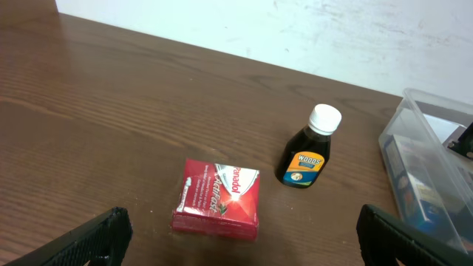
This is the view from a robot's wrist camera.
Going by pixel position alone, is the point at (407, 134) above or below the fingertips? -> above
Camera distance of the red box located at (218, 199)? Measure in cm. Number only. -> 23.9
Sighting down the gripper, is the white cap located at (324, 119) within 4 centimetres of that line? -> nope
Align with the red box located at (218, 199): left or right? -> left
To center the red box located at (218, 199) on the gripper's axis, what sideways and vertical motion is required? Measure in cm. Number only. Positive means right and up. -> (-1.9, -9.1)
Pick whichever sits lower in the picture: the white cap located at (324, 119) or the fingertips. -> the fingertips
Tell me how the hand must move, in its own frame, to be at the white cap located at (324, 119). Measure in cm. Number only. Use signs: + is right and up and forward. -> (9.0, -2.4, 16.0)
